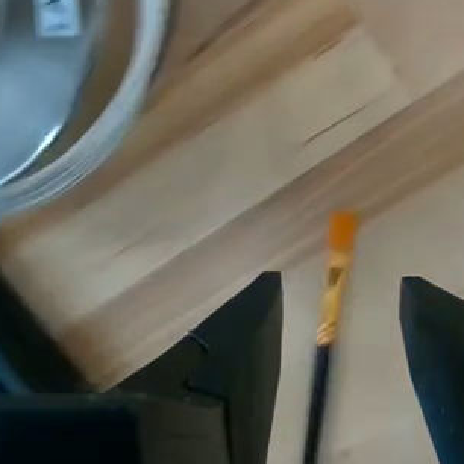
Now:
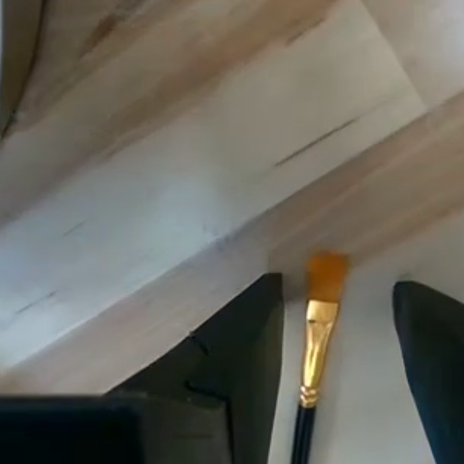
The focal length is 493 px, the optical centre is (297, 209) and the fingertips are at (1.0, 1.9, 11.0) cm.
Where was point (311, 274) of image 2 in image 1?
[330, 227]
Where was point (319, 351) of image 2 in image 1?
[336, 294]
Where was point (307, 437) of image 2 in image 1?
[325, 374]
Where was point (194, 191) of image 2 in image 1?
[248, 164]
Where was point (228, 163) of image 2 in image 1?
[273, 141]
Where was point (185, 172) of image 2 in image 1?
[243, 150]
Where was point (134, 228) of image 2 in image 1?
[205, 189]
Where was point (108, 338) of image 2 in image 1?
[178, 279]
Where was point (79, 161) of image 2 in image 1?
[173, 139]
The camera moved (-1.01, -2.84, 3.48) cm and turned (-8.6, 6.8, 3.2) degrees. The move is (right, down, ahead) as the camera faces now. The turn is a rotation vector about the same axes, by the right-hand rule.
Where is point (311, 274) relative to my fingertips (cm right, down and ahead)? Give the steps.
Same point in image 1: (330, 227)
Lens distortion: small
Without the rotation = (330, 227) rotated by (8.6, -6.8, -3.2) degrees = (270, 152)
Shift in y = 152 − 274 = -122 px
Pixels from centre = 152 − 209 = -57 px
Depth = (focal length × move down − pixels from centre × move ahead) / shift = (493 × (-2.84) − (-57) × 3.48) / (-122) = (-1400.12 − (-198.36)) / (-122) = -1201.76 / (-122) = 9.9 cm
Right of the camera = (x − centre x) × depth / focal length = (311 − 297) × 9.9 / 493 = 0.3 cm
Down from the camera = (y − centre y) × depth / focal length = (274 − 209) × 9.9 / 493 = 1.3 cm
From the fingertips = (right, down, depth) − fingertips = (0.3, 1.3, 9.9) − (1.0, 1.9, 11.0) = (-0.7, -0.6, -1.1) cm
Is that point where the fingertips would close? yes
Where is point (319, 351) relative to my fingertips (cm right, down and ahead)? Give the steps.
Same point in image 1: (336, 294)
Lens distortion: small
Without the rotation = (336, 294) rotated by (8.6, -6.8, -3.2) degrees = (280, 218)
Shift in y = 218 − 351 = -133 px
Pixels from centre = 218 − 209 = 9 px
Depth = (focal length × move down − pixels from centre × move ahead) / shift = (493 × (-2.84) − 9 × 3.48) / (-133) = (-1400.12 − 31.32) / (-133) = -1431.44 / (-133) = 10.8 cm
Right of the camera = (x − centre x) × depth / focal length = (319 − 297) × 10.8 / 493 = 0.5 cm
Down from the camera = (y − centre y) × depth / focal length = (351 − 209) × 10.8 / 493 = 3.1 cm
From the fingertips = (right, down, depth) − fingertips = (0.5, 3.1, 10.8) − (1.0, 1.9, 11.0) = (-0.5, 1.2, -0.2) cm
Is that point where the fingertips would close? maybe
